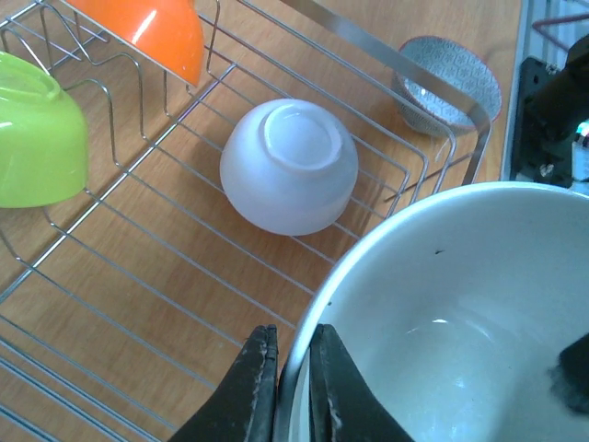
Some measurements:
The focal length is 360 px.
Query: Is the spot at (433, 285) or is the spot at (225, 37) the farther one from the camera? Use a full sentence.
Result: Measured from the camera, the farther of the spot at (433, 285) and the spot at (225, 37) is the spot at (225, 37).
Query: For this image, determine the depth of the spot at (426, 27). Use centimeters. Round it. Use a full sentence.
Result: The estimated depth of the spot at (426, 27) from the camera is 47 cm.
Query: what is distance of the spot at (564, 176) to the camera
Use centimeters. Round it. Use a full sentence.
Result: The picture puts the spot at (564, 176) at a depth of 41 cm.
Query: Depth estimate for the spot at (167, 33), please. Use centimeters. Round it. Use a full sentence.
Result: In camera coordinates, the spot at (167, 33) has a depth of 24 cm.
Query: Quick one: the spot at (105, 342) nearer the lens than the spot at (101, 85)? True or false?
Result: true
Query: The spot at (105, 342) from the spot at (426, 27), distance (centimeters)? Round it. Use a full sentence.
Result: Measured point to point, the spot at (105, 342) and the spot at (426, 27) are 51 cm apart.
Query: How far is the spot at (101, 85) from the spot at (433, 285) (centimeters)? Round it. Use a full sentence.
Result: The estimated distance from the spot at (433, 285) to the spot at (101, 85) is 33 cm.
